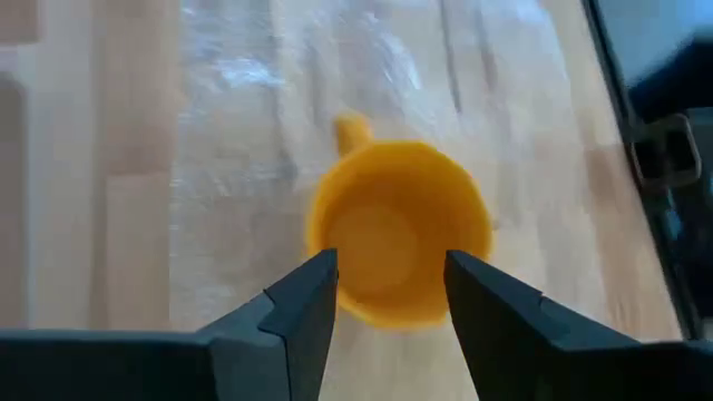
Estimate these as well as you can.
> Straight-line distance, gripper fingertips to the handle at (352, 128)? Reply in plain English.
192 millimeters, roughly.
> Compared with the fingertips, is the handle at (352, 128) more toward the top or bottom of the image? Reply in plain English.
The handle at (352, 128) is closer to the top edge than the fingertips.
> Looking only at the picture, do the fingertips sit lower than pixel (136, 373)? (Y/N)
N.
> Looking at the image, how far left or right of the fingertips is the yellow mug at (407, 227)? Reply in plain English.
22 millimeters right or so.
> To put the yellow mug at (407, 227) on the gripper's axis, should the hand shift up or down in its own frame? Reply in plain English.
It's down.
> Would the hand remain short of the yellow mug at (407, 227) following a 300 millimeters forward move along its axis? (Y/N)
N
